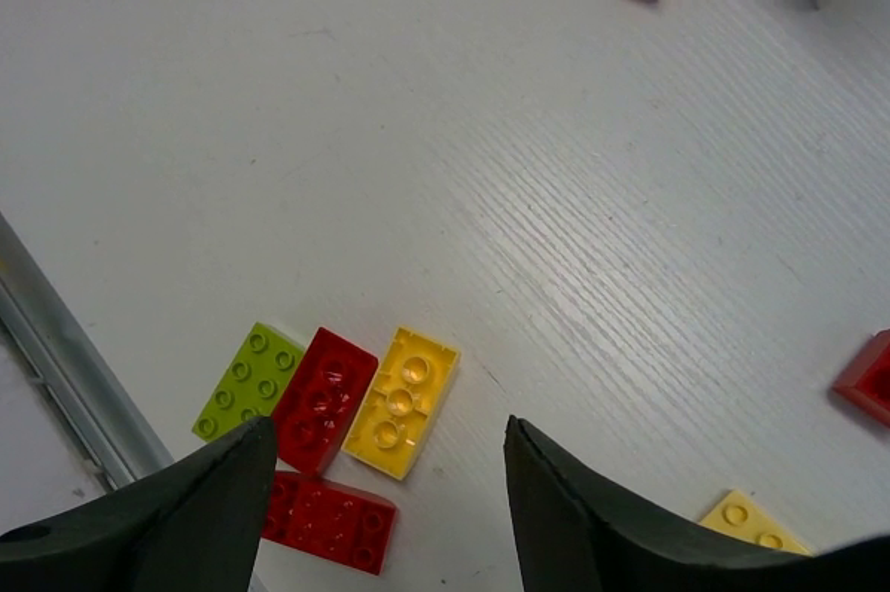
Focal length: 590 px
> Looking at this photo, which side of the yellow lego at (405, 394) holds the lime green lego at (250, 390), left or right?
left
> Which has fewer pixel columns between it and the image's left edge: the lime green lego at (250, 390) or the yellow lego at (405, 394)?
the lime green lego
